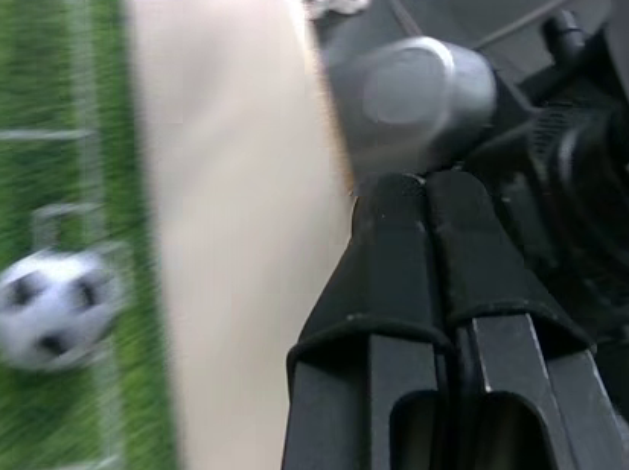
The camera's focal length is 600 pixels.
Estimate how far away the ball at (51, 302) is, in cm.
11.5
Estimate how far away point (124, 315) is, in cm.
13.2
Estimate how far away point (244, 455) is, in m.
0.129
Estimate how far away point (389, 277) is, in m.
0.067
